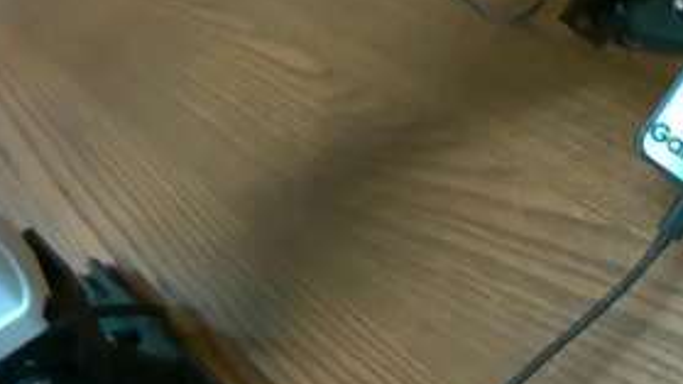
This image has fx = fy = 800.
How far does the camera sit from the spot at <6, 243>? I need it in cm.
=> 37.3 centimetres.
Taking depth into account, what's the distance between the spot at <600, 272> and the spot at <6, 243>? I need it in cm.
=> 27.8 centimetres.
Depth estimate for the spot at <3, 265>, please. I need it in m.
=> 0.367 metres.
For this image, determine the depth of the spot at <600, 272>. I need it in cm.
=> 40.1 centimetres.
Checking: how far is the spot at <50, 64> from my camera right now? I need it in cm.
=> 79.6 centimetres.
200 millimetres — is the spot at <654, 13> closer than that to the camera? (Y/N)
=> N.
